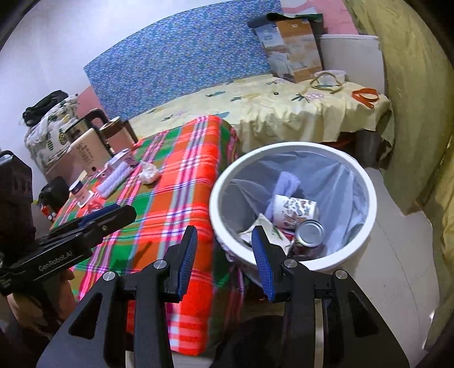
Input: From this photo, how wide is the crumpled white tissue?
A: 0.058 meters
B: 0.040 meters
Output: B
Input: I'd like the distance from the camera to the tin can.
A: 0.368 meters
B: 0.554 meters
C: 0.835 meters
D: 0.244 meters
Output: D
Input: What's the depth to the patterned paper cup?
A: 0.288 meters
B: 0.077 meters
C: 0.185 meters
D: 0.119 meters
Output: A
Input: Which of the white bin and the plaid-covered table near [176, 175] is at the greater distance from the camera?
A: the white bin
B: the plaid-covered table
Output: B
